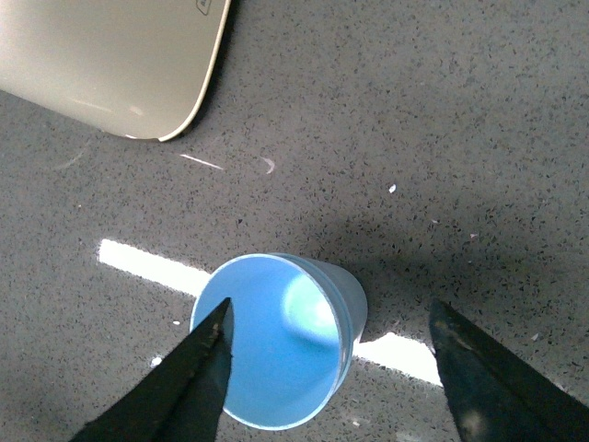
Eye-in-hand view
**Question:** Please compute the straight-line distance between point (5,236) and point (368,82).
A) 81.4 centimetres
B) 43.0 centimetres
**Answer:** B

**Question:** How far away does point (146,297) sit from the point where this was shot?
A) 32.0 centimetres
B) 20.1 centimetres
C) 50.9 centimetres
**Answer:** A

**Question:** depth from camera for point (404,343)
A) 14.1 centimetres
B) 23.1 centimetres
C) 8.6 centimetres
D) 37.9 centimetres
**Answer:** B

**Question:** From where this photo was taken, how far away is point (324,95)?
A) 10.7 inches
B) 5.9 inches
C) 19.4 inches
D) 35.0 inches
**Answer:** A

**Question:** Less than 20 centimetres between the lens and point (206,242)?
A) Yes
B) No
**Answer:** B

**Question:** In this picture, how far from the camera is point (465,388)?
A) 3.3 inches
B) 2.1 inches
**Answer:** A

